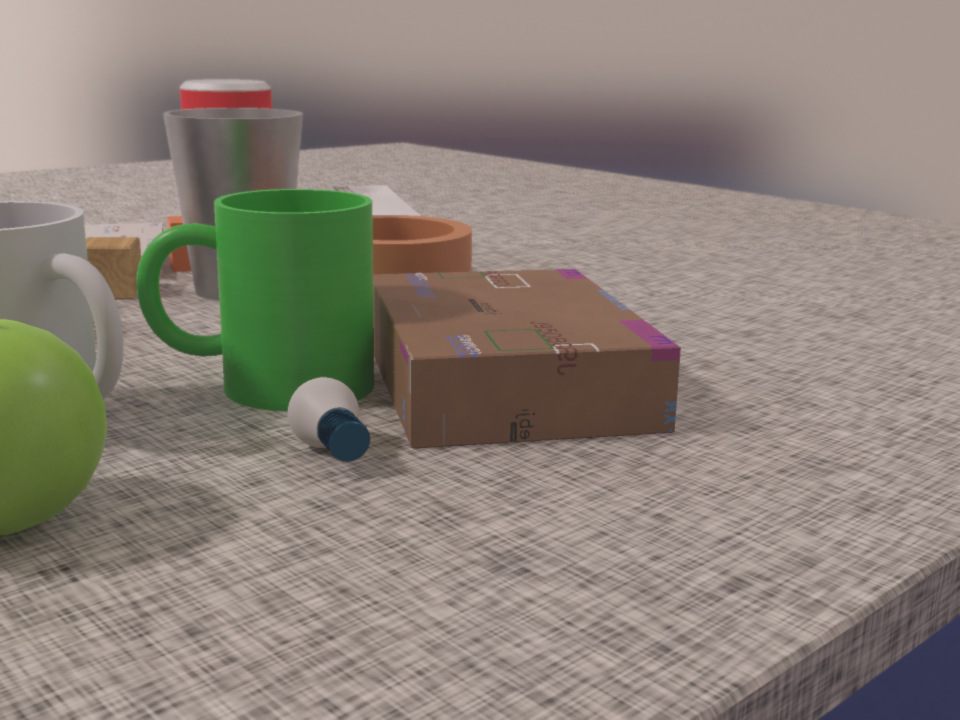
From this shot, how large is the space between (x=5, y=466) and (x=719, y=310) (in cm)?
45.7

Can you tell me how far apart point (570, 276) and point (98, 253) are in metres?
0.293

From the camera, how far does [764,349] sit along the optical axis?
0.604m

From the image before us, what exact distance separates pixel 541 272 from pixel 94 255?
0.278 metres

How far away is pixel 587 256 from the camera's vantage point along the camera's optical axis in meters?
0.835

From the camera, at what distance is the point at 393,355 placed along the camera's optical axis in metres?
0.497

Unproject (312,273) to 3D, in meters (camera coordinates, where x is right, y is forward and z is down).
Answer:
(-0.073, 0.479, -0.038)

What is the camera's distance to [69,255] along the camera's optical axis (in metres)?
0.431

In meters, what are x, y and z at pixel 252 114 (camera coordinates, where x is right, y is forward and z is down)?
(-0.148, 0.717, -0.159)

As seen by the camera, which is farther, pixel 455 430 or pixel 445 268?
pixel 445 268

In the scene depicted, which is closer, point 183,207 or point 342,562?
point 342,562

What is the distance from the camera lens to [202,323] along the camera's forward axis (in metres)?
0.634

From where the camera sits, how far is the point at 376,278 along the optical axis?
0.577 m

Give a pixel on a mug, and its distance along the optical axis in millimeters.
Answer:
(279, 292), 480 millimeters

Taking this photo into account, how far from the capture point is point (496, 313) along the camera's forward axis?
513 mm

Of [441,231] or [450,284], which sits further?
[441,231]

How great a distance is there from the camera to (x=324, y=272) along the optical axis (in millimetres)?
482

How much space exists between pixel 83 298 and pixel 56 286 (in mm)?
19
